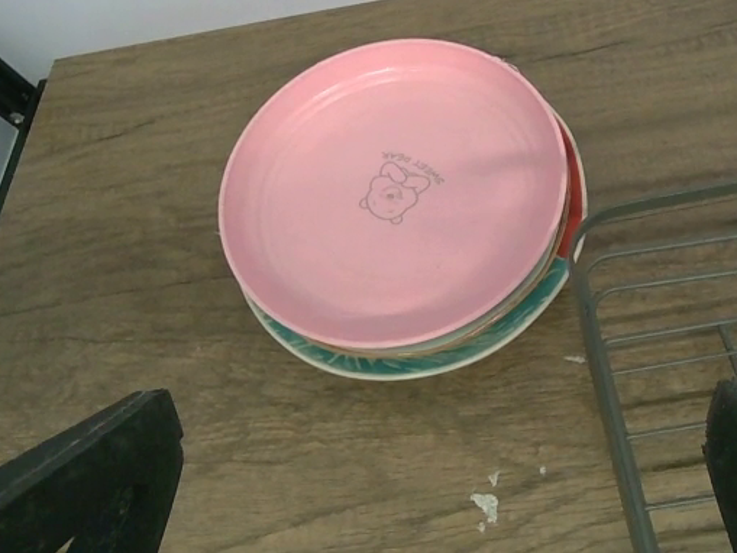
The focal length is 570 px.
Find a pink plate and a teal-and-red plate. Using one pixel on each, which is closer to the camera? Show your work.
Pink plate: at (397, 190), depth ≈ 34.0 cm
Teal-and-red plate: at (404, 364), depth ≈ 29.1 cm
Comparison: 29.1 < 34.0
Closer: teal-and-red plate
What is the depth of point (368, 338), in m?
0.28
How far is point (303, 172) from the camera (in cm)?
35.3
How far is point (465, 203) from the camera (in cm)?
32.8
